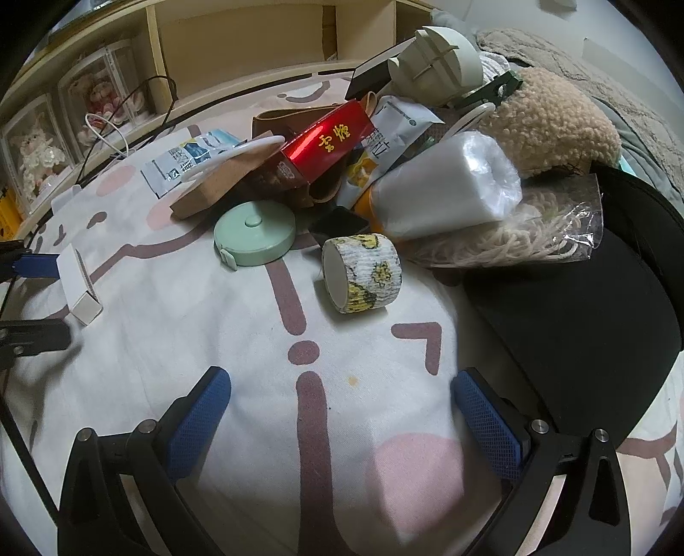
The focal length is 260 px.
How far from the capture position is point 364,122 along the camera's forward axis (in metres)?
0.12

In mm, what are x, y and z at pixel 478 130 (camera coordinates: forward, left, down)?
(98, -65, -80)

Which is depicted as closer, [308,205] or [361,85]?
[308,205]

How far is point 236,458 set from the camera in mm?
76

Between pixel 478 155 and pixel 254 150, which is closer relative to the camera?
pixel 478 155

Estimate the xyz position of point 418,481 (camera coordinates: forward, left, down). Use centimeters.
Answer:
(7.1, -2.5, 6.4)

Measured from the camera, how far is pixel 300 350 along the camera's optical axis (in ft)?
0.35

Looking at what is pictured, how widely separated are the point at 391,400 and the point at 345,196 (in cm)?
10.5

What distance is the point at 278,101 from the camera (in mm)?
260

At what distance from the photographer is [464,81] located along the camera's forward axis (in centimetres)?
9.4

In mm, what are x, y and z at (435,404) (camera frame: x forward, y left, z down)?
(89, -34, 41)

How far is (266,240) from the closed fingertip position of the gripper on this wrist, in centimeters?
7.8

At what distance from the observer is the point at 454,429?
0.272 feet

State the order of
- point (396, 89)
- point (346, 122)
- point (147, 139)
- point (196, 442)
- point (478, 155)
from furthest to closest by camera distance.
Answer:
point (147, 139), point (396, 89), point (346, 122), point (478, 155), point (196, 442)

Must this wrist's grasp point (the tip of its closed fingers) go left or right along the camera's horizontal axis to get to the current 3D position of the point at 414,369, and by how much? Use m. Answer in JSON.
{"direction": "right", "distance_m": 0.026}

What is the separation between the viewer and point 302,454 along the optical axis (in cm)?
7.9

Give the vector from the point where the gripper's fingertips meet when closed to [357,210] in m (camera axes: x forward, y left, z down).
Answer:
(0.011, -0.006, -0.083)

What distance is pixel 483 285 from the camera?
109 mm

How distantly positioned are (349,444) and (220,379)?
53 millimetres

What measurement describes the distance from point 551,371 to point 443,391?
4.5 cm

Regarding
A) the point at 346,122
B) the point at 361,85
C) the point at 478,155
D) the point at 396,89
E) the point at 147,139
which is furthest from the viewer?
the point at 147,139

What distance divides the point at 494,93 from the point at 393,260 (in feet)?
0.38

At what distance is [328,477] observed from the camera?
0.243 feet

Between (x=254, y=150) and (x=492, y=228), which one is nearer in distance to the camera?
(x=492, y=228)

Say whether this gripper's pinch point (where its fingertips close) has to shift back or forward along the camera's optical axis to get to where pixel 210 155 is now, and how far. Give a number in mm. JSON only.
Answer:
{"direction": "forward", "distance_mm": 64}

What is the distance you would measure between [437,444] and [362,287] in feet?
0.22

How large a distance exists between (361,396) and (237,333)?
6.1 centimetres
